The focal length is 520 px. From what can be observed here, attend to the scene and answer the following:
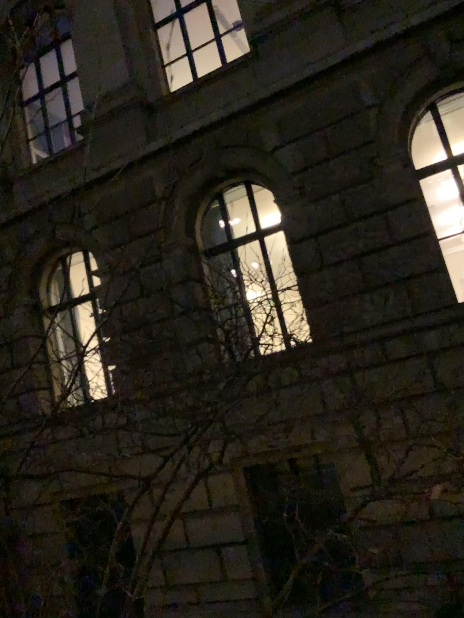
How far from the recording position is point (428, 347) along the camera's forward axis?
4.68 feet

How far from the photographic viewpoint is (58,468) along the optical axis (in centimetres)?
136

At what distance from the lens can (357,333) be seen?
1.31m

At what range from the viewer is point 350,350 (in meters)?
1.15

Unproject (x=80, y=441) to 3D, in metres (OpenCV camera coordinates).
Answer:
(-0.36, 0.33, 1.24)

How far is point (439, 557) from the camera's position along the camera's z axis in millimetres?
1923

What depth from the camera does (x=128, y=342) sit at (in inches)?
47.3

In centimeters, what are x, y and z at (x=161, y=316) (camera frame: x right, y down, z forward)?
(-17, 3, 125)

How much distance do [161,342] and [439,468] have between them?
0.72 meters

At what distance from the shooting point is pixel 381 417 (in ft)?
5.20

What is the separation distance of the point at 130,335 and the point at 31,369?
0.23 m

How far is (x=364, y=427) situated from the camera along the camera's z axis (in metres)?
1.59

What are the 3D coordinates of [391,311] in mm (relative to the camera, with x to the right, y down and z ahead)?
(477, 27, 1536)

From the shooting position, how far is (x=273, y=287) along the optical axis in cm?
112
